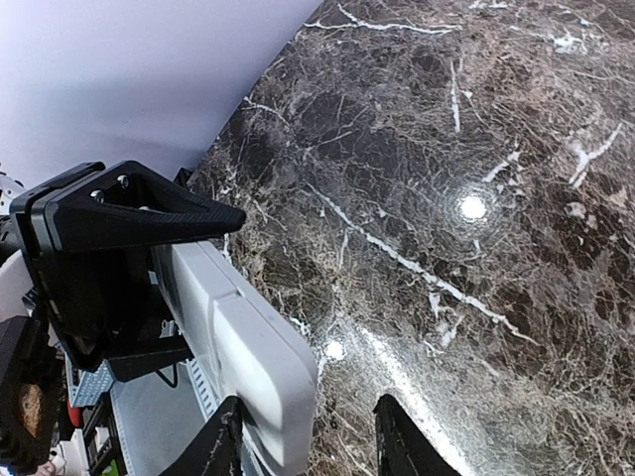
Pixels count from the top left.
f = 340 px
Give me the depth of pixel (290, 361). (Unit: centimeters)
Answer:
That's 7.6cm.
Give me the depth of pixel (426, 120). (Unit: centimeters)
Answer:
That's 29.5cm.
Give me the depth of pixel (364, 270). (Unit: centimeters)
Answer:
That's 30.2cm.
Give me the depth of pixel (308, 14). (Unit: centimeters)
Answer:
That's 49.2cm.
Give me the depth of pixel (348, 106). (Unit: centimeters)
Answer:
That's 36.7cm.
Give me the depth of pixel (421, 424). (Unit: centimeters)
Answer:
That's 22.8cm.
